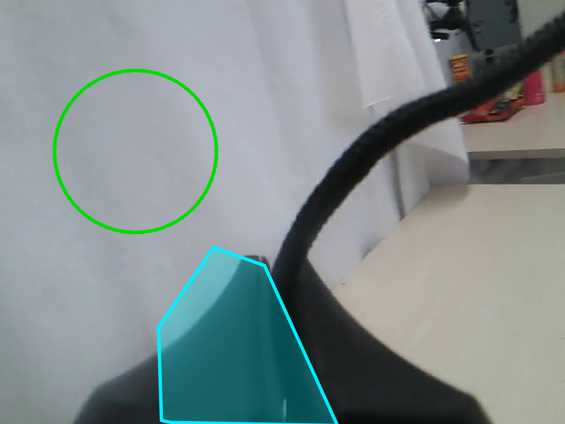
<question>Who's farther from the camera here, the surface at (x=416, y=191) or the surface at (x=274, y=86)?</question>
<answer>surface at (x=416, y=191)</answer>
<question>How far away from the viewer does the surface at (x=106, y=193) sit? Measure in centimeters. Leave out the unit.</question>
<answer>40.9</answer>
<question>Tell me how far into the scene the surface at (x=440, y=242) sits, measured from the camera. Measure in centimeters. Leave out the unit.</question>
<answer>73.5</answer>
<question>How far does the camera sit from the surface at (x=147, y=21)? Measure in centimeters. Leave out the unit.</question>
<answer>45.2</answer>
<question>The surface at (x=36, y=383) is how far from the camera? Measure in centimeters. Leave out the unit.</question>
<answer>36.1</answer>
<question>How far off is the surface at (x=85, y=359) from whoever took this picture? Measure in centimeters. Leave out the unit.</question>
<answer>39.1</answer>
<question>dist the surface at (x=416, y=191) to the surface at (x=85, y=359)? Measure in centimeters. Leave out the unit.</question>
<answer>71.6</answer>
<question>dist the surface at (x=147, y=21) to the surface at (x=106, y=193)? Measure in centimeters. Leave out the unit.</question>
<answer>18.4</answer>
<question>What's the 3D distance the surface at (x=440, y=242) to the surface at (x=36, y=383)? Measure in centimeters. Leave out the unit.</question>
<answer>60.5</answer>
